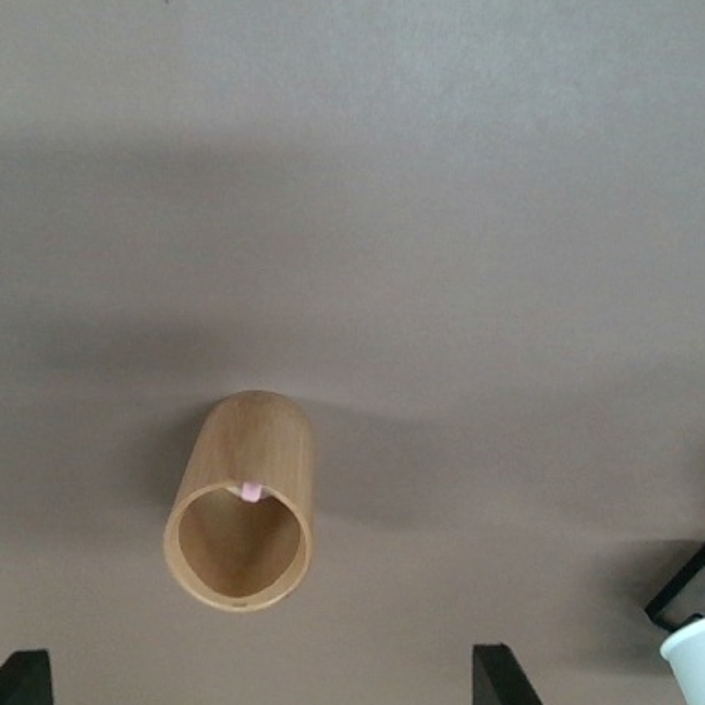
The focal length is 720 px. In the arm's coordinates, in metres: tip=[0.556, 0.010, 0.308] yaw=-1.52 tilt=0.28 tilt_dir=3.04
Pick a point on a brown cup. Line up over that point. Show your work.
Brown cup: pixel (242, 523)
Spot straight below the gripper: (312, 303)
Gap right in the image ≈ -0.046 m
Gap up in the image ≈ -0.135 m
Image right, in the arm's axes = (cos(yaw), sin(yaw)) = (cos(-1.52), sin(-1.52)) = (0.051, -0.999)
Image up, in the arm's axes = (-sin(yaw), cos(yaw)) = (0.999, 0.051)
Move = gap right * image right + gap up * image up = -0.046 * (0.051, -0.999) + (-0.135) * (0.999, 0.051) = (-0.137, 0.039) m
New position = tip + move = (0.556, 0.010) + (-0.137, 0.039) = (0.419, 0.049) m
Length of the move = sqrt((-0.137)^2 + 0.039^2) = 0.142 m
Lined up already (within 0.02 m)? 0.142 >= 0.02, so no
